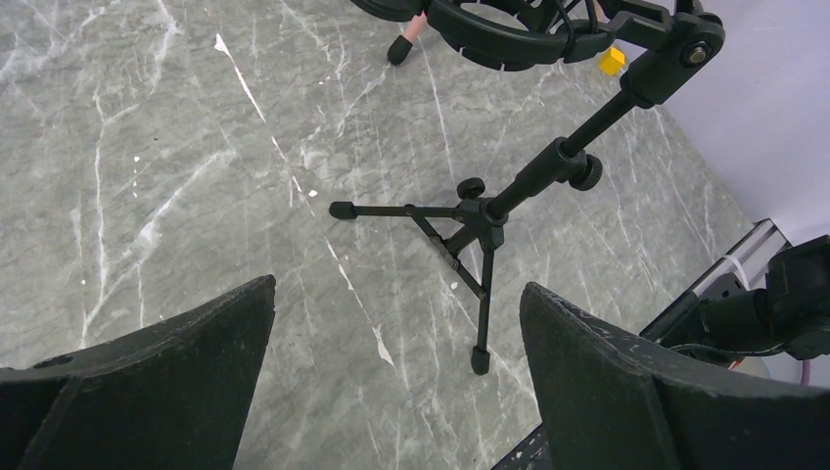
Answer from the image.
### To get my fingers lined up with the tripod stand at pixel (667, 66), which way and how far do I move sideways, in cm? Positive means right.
+11.2

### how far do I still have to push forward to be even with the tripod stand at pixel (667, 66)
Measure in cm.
8.8

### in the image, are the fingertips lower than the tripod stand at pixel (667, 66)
yes

